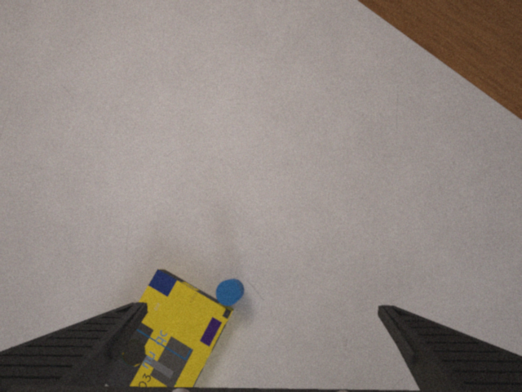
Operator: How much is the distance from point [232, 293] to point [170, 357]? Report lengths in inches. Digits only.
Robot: 3.7
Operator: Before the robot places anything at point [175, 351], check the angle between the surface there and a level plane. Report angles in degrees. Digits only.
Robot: 0
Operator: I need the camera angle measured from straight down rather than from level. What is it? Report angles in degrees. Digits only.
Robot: 14
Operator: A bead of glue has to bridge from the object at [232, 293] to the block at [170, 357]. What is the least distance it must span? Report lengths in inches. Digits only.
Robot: 0.2
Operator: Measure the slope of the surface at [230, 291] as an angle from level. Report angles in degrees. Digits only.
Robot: 0
